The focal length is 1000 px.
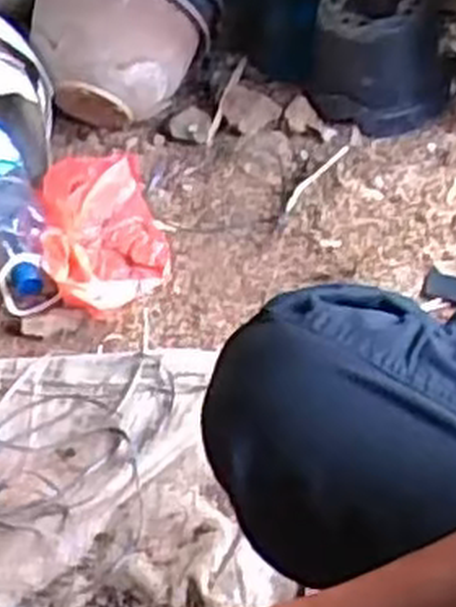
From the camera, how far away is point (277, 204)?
3.834 ft

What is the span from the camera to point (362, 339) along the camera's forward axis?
0.496 meters

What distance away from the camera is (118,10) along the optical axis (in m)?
1.166

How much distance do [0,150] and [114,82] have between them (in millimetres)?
153

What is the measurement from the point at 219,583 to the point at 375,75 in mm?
601

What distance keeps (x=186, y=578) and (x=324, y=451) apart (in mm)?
430

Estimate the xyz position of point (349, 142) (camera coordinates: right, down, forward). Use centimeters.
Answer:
(14.3, -18.6, 118.8)

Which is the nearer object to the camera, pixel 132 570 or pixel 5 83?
pixel 132 570

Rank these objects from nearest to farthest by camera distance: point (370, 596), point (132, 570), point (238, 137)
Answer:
1. point (370, 596)
2. point (132, 570)
3. point (238, 137)

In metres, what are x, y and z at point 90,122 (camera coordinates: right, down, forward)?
(-0.171, -0.223, 1.286)

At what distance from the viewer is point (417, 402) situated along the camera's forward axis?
47.8 centimetres

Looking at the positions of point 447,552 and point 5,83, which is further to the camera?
point 5,83

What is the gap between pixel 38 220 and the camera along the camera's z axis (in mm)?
1105

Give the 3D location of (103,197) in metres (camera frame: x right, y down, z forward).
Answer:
(-0.140, -0.118, 1.156)

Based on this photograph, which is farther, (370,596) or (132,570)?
(132,570)

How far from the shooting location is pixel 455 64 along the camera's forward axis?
4.058ft

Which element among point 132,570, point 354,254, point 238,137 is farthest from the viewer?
point 238,137

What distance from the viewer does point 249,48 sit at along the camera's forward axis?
1.312m

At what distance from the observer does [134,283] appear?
1100 millimetres

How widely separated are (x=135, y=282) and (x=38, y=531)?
12.43 inches

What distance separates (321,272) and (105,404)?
0.914 feet

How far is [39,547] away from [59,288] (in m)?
0.312

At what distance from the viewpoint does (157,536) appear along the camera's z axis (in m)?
0.903
